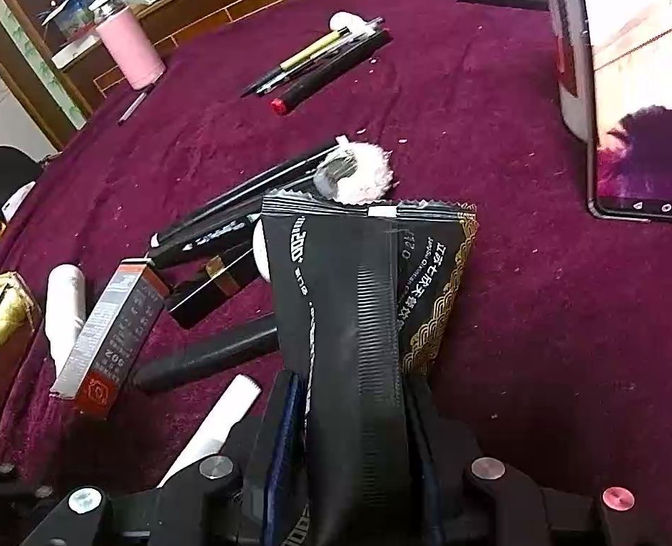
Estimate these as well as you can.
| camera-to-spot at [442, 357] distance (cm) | 16.6 |
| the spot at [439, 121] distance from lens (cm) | 26.8 |
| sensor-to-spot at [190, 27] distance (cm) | 113.1 |
